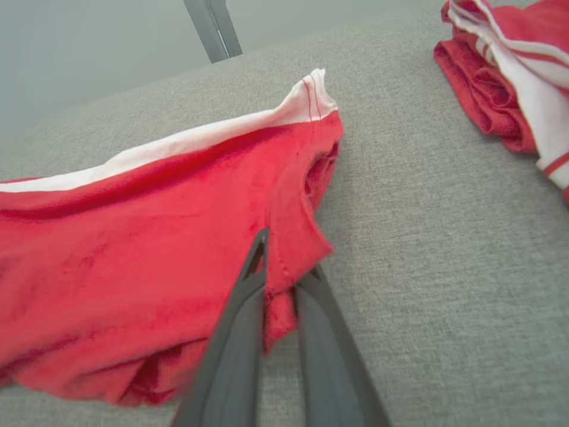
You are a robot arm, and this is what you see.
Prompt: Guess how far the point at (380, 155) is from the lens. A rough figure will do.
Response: 16 centimeters

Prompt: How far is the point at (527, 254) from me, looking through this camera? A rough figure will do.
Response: 11 centimeters

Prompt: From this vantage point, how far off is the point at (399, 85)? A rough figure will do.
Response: 19 centimeters

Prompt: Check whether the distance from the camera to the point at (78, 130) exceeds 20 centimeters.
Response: yep

